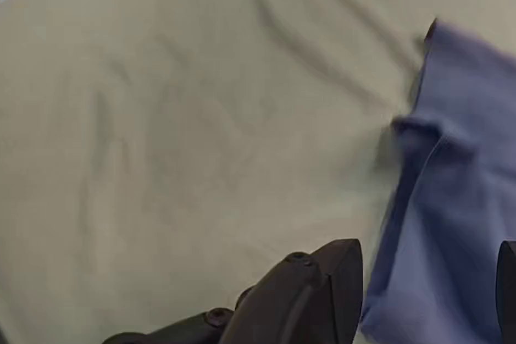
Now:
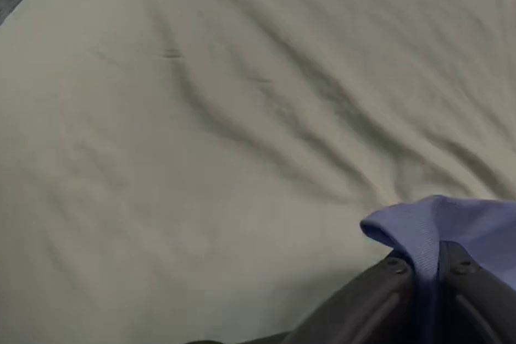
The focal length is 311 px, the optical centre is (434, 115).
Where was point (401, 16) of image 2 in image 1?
[445, 10]
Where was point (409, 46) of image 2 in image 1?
[450, 30]
